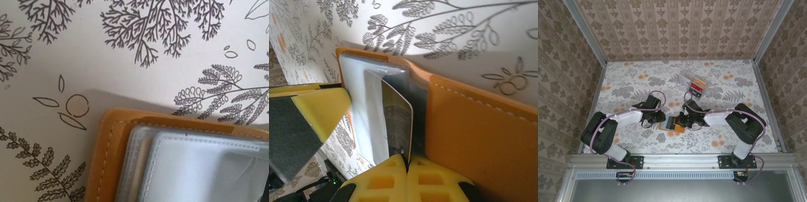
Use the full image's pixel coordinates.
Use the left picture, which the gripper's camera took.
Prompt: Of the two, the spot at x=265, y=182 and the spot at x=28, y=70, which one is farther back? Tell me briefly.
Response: the spot at x=265, y=182

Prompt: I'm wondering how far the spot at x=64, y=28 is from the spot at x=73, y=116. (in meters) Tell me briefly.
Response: Around 0.026 m.

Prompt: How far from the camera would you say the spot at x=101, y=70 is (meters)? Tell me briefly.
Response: Roughly 0.091 m from the viewpoint.

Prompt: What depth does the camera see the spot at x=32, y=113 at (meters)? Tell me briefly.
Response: Roughly 0.083 m.

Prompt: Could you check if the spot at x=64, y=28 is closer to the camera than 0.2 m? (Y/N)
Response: Y

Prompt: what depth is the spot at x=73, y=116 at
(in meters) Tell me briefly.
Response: Depth: 0.089 m.

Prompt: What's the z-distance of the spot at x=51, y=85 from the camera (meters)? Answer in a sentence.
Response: I'd estimate 0.084 m.

